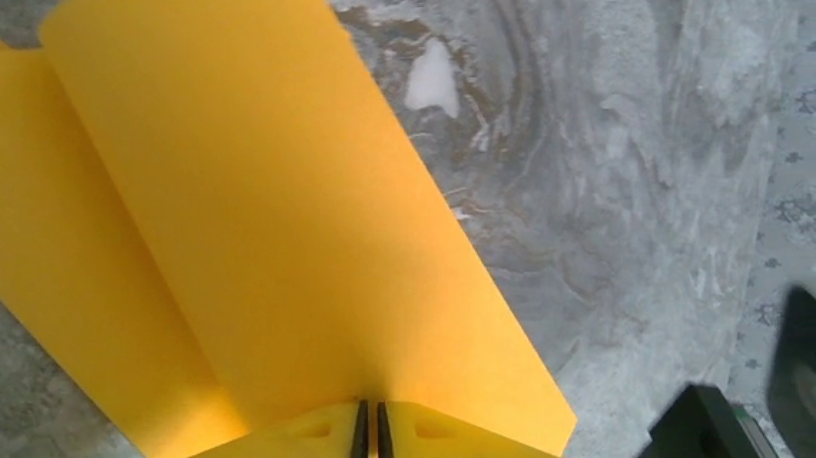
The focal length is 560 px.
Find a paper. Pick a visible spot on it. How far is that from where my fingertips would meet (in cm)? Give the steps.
Where the fingertips would meet: pixel (372, 432), depth ≈ 9.3 cm
Paper: pixel (196, 213), depth ≈ 8.0 cm
Forward = object depth - fingertip depth = 8.0 - 9.3 = -1.3 cm
Right of the fingertips ≈ -2.5 cm
Down from the fingertips ≈ -3.6 cm
Straight-line distance = √(forward² + right² + down²) = √((-1.3)² + (-2.5)² + (-3.6)²) = 4.6 cm
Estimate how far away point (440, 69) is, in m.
0.138
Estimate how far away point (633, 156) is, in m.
0.253
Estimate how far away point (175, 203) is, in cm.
7.8
